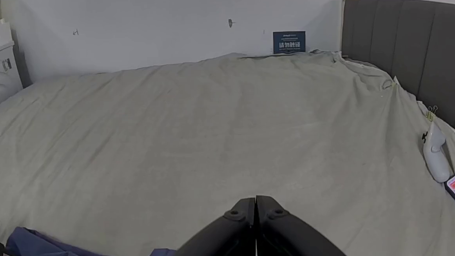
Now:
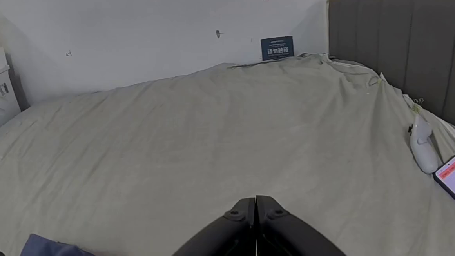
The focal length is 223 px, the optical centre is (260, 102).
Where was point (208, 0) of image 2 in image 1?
out of view
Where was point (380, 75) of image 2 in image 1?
[394, 79]
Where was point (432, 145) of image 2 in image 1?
[444, 154]
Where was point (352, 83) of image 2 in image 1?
[366, 84]
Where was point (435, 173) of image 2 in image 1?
[446, 182]
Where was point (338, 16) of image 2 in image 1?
[353, 15]
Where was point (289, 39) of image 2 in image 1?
[302, 34]
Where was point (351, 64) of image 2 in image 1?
[365, 65]
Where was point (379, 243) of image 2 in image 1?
[392, 249]
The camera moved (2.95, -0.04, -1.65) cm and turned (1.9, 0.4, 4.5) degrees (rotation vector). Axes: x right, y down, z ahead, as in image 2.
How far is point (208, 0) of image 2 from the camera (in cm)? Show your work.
Match in image 1: out of view, so can't triangulate
Depth by eye ~ 106.1 cm
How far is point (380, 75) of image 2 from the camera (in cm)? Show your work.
Match in image 1: (394, 79)
Lens distortion: too large to triangulate
Depth by eye ~ 65.7 cm
